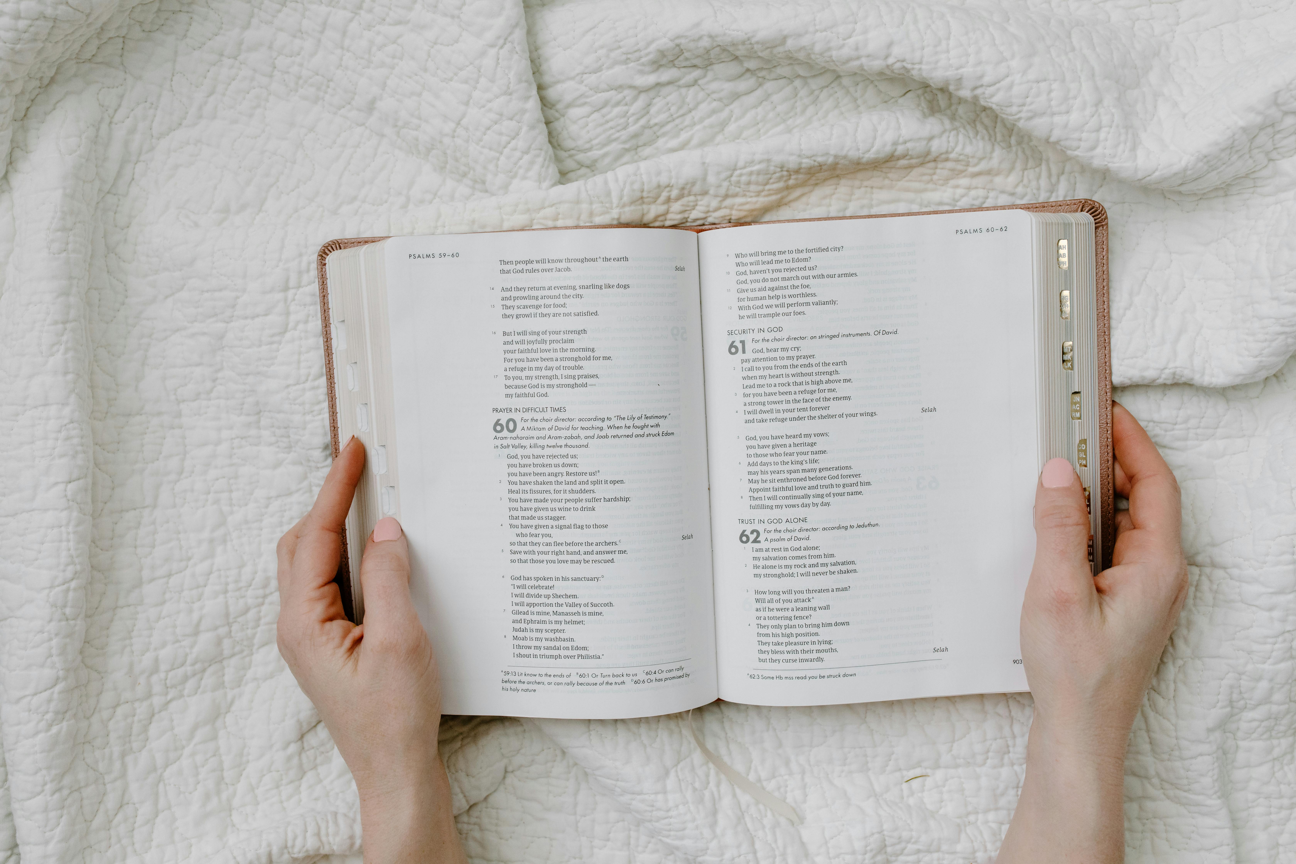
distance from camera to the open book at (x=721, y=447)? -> 43.8 cm.
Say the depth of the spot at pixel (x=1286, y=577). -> 43.3 cm.
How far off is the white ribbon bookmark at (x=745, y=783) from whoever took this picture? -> 46.3 cm.
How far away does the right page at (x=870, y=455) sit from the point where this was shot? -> 43.3 cm.
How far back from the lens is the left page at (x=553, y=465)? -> 42.8 cm.
